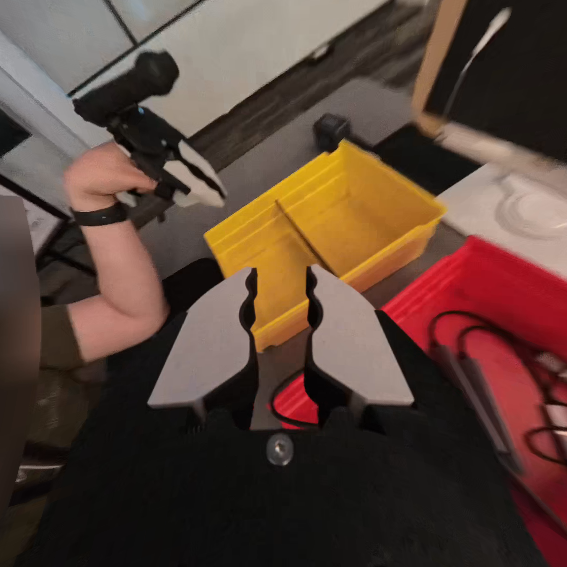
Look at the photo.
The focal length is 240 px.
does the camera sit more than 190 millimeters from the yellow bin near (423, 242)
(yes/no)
Yes
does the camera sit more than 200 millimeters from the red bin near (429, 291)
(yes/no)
Yes
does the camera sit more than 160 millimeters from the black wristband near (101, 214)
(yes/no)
Yes
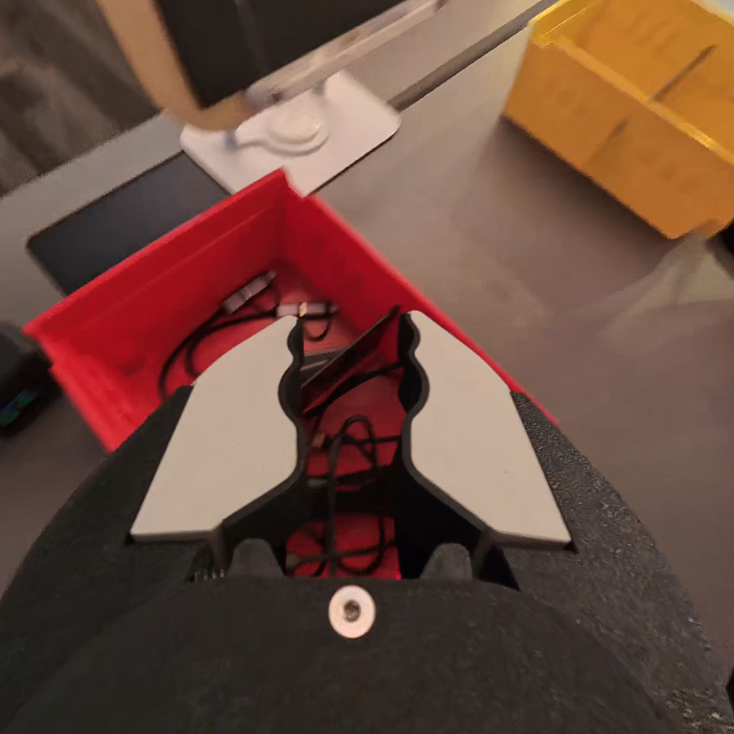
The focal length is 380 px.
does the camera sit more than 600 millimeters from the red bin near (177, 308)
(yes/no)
No
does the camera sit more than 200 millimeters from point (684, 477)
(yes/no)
Yes
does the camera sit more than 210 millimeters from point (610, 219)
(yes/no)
Yes
